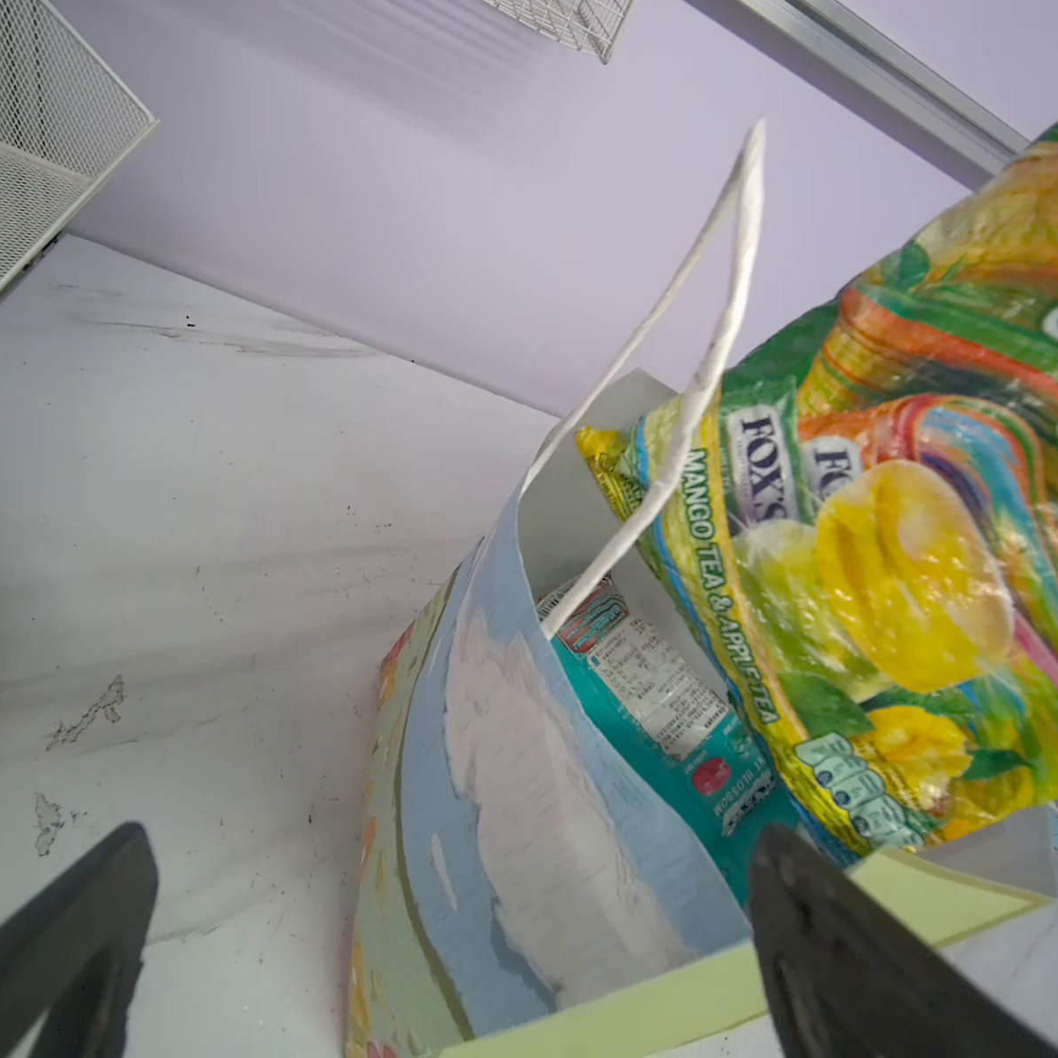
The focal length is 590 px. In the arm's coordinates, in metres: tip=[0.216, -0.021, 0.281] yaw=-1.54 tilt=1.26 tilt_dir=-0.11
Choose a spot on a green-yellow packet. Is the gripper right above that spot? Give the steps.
Green-yellow packet: at (957, 569)
Where the gripper would land: (232, 1036)
Error right in the image: about 0.102 m
Error up in the image: about 0.054 m
Image right, in the arm's axes = (cos(yaw), sin(yaw)) = (cos(-1.54), sin(-1.54)) = (0.031, -1.000)
Image up, in the arm's axes = (-sin(yaw), cos(yaw)) = (1.000, 0.031)
Move = error right * image right + error up * image up = 0.102 * (0.031, -1.000) + 0.054 * (1.000, 0.031) = (0.057, -0.100) m
Goal = tip + move = (0.216, -0.021) + (0.057, -0.100) = (0.273, -0.121) m
Distance to move = sqrt(0.057^2 + (-0.100)^2) = 0.115 m
Lined up (within 0.02 m)? 0.115 >= 0.02, so no
